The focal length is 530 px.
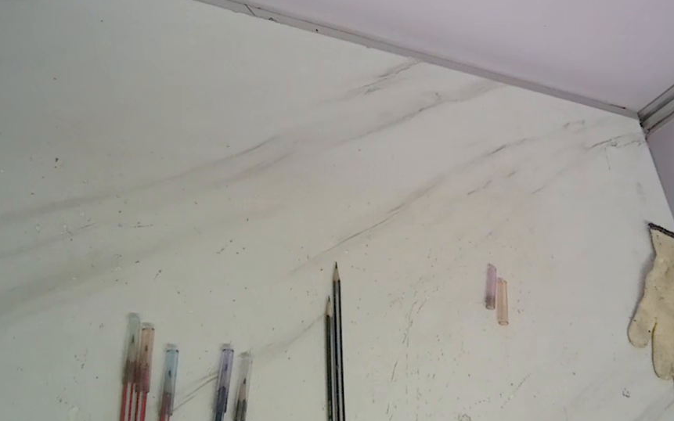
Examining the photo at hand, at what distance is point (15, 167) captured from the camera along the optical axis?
1.550 ft

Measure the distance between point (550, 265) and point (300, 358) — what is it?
13.39 inches

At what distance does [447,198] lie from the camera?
628mm

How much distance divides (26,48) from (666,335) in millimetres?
788

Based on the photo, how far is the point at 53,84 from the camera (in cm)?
51.4

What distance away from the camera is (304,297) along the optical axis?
20.23 inches

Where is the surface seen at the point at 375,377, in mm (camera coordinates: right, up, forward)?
(38, -145, 506)

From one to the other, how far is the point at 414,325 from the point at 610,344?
265mm

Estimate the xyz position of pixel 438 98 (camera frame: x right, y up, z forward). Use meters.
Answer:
(0.138, 0.142, 0.692)

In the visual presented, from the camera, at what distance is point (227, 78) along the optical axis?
58.6 cm

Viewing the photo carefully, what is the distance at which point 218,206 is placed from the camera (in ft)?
1.708

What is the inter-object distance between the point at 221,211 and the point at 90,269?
0.120 meters

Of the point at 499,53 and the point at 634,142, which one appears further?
the point at 634,142

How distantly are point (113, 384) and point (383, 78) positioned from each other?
43.9 centimetres

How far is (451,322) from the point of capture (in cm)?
55.9

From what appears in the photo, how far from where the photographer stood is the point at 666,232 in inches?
28.66

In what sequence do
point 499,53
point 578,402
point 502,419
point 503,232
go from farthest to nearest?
point 499,53 → point 503,232 → point 578,402 → point 502,419

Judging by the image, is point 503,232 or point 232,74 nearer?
point 232,74

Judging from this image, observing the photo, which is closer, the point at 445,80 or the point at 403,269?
the point at 403,269

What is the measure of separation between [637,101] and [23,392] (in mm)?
925

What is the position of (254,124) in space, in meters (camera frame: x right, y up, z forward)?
(-0.087, 0.089, 0.574)

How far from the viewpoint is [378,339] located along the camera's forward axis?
0.522m

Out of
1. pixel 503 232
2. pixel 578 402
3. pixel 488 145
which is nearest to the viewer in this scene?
pixel 578 402
